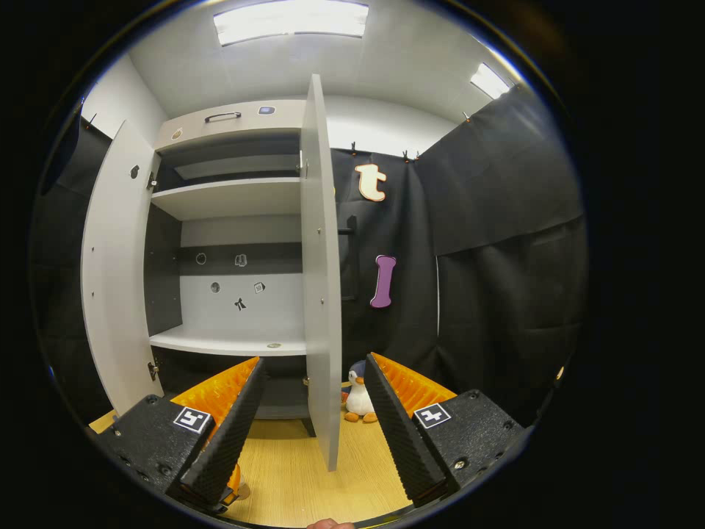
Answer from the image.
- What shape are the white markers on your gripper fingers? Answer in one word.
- Square
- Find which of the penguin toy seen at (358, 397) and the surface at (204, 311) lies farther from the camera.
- It would be the surface at (204, 311).
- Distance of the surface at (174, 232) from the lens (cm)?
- It's 59 cm away.
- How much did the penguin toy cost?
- Can't tell from the photo.
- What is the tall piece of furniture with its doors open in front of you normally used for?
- It is normally used for storing things on its shelves.
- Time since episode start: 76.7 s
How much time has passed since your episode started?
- 76.7 s
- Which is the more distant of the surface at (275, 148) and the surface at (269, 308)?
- The surface at (269, 308) is more distant.
